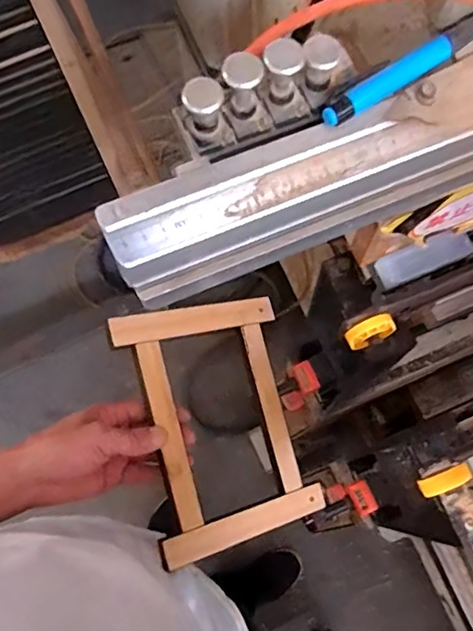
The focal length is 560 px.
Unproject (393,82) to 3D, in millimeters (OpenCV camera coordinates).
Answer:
(83, -120, 296)

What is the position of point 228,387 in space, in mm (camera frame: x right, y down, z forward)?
(-17, 202, 1520)

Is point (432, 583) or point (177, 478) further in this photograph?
point (432, 583)

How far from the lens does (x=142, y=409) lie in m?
0.541

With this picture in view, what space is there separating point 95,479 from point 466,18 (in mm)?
457

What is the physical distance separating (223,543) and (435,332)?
0.632 m

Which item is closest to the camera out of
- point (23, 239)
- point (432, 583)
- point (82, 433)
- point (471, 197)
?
point (471, 197)

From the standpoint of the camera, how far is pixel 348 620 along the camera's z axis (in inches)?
55.03

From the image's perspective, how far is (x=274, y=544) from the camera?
1392mm

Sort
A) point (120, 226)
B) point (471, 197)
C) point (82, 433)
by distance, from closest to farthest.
point (120, 226) → point (471, 197) → point (82, 433)

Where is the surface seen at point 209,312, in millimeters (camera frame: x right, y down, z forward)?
(-26, 0, 586)

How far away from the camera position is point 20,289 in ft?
5.511

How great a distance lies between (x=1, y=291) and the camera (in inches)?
65.71

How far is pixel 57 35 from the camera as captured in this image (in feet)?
2.045

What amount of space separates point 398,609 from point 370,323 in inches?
45.66

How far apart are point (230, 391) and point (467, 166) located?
1.213m

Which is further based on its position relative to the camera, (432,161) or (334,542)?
(334,542)

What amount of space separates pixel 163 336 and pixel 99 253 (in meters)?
1.197

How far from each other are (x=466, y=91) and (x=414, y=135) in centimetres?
3.7

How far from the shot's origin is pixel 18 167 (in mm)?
782

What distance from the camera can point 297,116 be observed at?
29.8 cm

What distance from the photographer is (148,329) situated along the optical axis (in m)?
0.550

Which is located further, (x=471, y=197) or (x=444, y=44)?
(x=471, y=197)
